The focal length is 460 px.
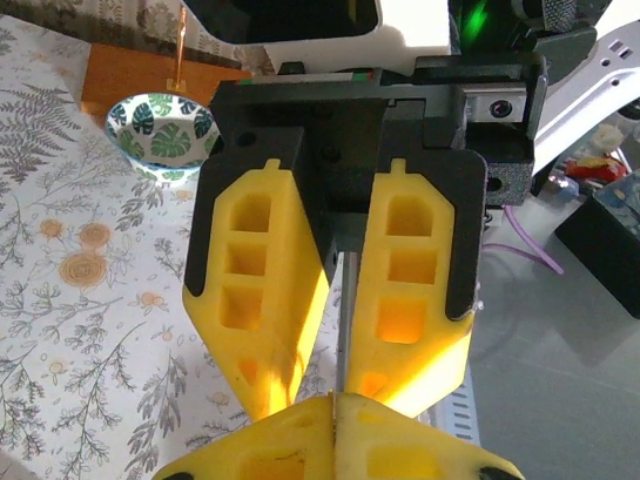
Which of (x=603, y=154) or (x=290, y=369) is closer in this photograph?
(x=290, y=369)

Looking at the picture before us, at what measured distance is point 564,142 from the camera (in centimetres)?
39.5

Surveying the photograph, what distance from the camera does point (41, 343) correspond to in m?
0.377

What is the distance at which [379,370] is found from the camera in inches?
3.81

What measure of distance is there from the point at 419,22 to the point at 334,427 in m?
0.093

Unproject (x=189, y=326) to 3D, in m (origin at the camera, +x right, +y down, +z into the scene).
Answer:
(-0.122, 0.081, 0.427)

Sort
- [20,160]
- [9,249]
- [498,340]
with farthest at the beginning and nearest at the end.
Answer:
1. [498,340]
2. [20,160]
3. [9,249]

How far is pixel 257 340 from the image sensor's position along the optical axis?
105mm

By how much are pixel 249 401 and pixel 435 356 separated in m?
0.042

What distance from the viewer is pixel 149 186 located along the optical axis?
51.3 centimetres

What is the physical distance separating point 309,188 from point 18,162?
46.7 centimetres

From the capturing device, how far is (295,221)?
0.388 feet

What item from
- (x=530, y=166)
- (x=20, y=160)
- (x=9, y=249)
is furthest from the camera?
(x=20, y=160)

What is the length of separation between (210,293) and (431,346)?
0.174 feet

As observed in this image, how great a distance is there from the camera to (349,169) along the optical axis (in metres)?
0.140

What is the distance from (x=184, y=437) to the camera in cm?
36.7

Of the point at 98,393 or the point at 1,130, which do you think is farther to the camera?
the point at 1,130

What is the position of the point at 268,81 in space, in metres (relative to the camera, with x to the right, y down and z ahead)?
(-0.015, -0.045, 0.133)

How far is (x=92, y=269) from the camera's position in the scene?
0.431 meters

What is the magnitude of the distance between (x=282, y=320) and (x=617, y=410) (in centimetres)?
58.6

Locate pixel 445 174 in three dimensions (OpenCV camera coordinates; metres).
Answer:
(0.029, -0.015, 0.106)

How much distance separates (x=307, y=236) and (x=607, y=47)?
0.371 metres

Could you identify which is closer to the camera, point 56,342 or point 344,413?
point 344,413
